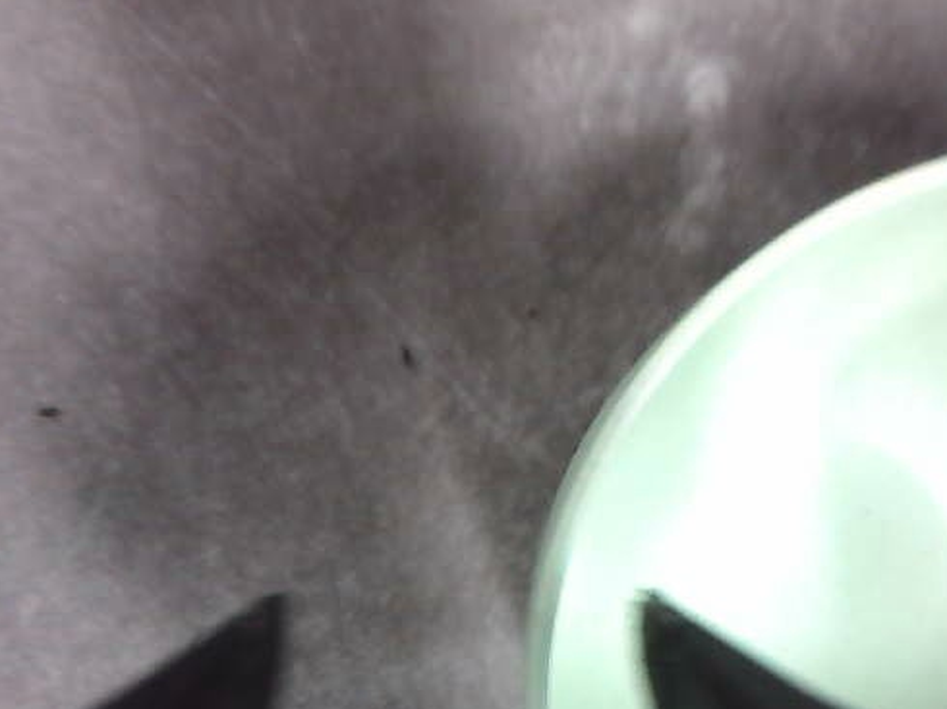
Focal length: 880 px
1. Given the gripper's current pointing direction, how far ahead of the fingertips is the green bowl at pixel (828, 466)?
around 2.3 in
2. In the image from the wrist camera, what shift lines the gripper up on the green bowl?
right by 3.0 in, then up by 0.1 in
